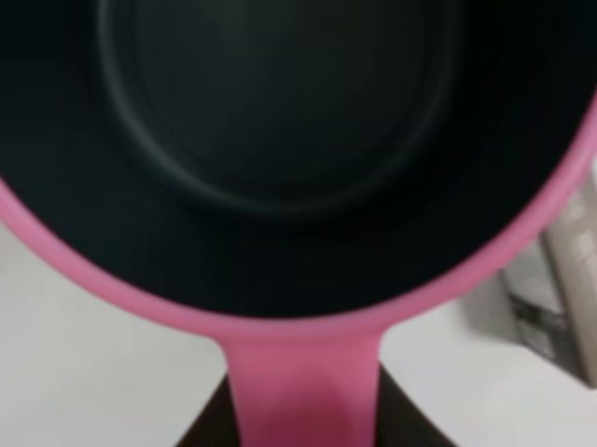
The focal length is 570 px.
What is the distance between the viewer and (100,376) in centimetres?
29.2

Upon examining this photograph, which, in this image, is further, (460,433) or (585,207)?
(460,433)

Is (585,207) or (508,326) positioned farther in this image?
(508,326)

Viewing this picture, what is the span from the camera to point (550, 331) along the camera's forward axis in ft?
0.878

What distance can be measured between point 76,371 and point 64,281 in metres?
0.046

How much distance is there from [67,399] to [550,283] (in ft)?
0.786

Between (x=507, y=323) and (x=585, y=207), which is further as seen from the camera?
(x=507, y=323)

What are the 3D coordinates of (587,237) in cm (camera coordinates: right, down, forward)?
(12.2, 0.8, 24.2)

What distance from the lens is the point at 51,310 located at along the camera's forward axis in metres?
0.287

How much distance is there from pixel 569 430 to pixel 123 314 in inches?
9.98

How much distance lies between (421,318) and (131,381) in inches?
6.17

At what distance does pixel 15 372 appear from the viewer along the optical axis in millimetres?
286

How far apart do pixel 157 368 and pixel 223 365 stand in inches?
1.34

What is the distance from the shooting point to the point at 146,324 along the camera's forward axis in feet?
0.969

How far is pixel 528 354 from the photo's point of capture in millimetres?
316

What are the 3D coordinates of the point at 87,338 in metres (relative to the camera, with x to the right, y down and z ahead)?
(-0.107, 0.060, 0.290)

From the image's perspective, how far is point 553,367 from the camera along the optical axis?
319 millimetres

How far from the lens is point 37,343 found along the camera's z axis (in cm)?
28.7

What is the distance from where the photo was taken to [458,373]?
1.032 feet

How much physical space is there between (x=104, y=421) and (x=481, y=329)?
0.675ft

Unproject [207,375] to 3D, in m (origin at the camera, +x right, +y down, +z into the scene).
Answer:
(-0.047, 0.082, 0.300)
